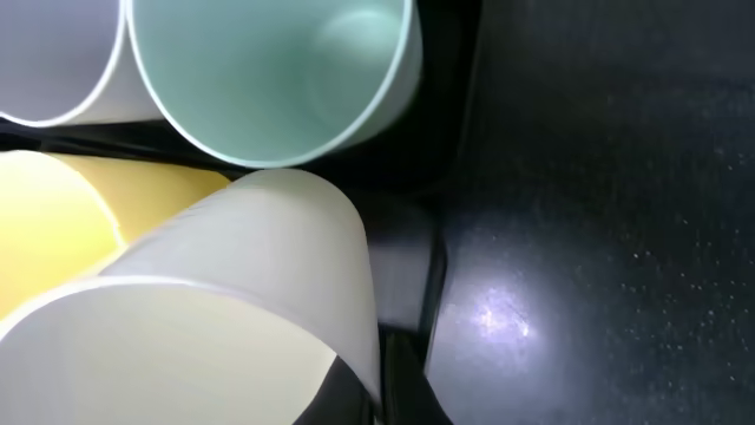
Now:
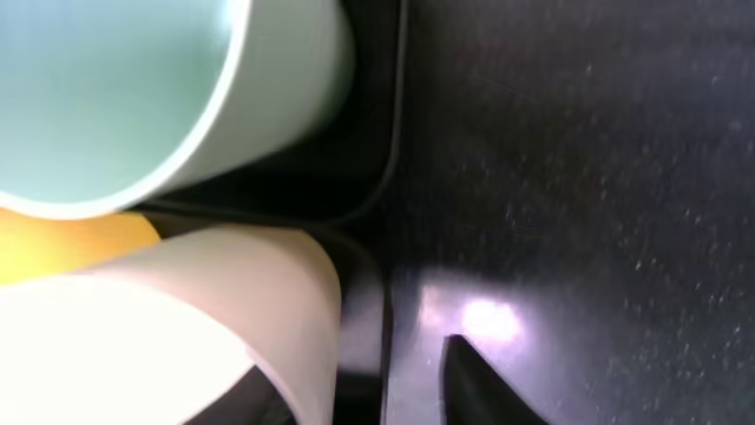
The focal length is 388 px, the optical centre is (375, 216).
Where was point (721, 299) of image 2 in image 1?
[700, 286]
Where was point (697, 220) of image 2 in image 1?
[686, 220]
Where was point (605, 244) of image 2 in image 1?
[610, 235]
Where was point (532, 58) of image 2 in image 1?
[563, 81]
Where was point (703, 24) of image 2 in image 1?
[702, 65]
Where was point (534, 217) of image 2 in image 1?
[554, 208]
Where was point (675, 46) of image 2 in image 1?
[678, 81]
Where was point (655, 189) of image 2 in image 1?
[654, 193]
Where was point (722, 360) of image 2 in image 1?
[697, 337]
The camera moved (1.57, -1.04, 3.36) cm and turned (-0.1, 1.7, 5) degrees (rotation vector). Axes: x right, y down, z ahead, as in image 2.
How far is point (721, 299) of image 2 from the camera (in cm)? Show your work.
In image 1: (700, 286)
Lens distortion: small
With the camera's turn undone = (700, 286) rotated by (0.1, -1.7, -5) degrees = (685, 256)
Disparity in y = 256 - 299 = -43 px
Pixels from centre = 256 - 216 = 40 px
Depth = (focal length * move down - pixels from centre * move ahead) / disparity = (388 * (-1.04) - 40 * 3.36) / (-43) = (-403.52 - 134.4) / (-43) = -537.92 / (-43) = 12.5 cm
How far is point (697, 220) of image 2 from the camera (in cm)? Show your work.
In image 1: (686, 220)
Lens distortion: small
With the camera's turn undone = (686, 220) rotated by (0.1, -1.7, -5) degrees = (667, 193)
Disparity in x = 667 - 697 = -30 px
Pixels from centre = 667 - 375 = 292 px
Depth = (focal length * move right - pixels from centre * move ahead) / disparity = (388 * 1.57 - 292 * 3.36) / (-30) = (609.16 - 981.12) / (-30) = -371.96 / (-30) = 12.4 cm
